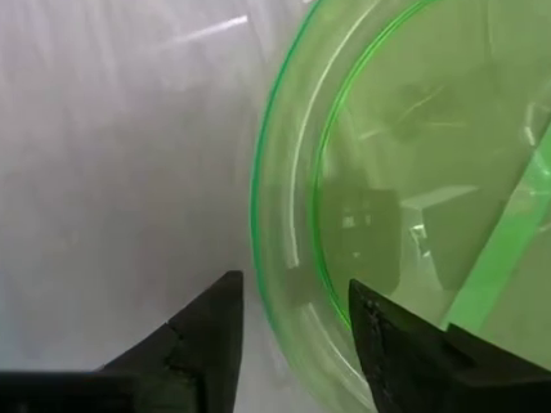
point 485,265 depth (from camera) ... 12.7cm
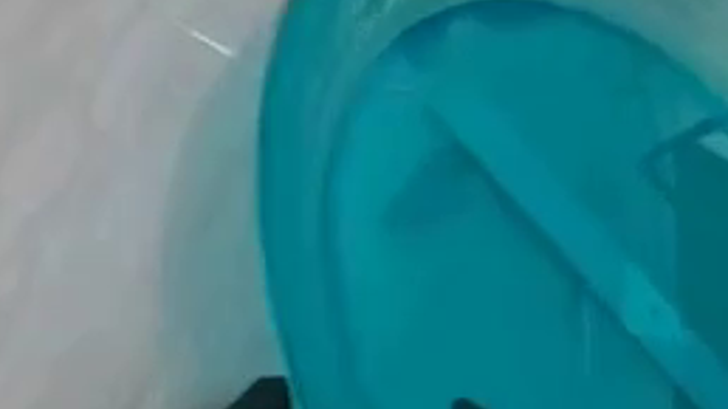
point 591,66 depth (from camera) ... 17.8cm
